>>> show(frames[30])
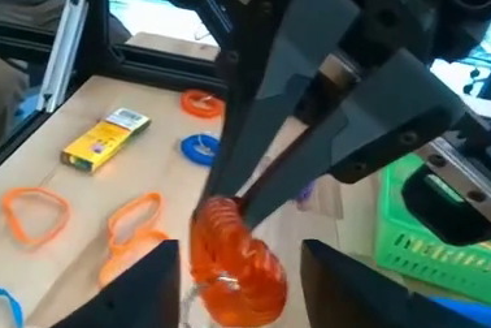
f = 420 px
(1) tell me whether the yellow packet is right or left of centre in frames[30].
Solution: left
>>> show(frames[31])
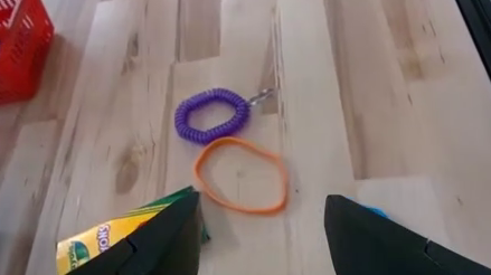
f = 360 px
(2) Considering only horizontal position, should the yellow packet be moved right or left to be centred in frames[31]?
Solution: right
